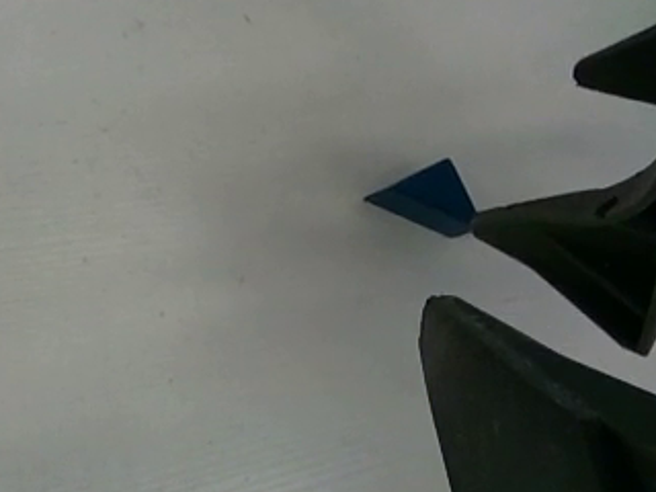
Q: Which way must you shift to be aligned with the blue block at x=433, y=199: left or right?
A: right
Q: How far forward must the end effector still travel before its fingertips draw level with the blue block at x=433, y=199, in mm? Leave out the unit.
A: 202
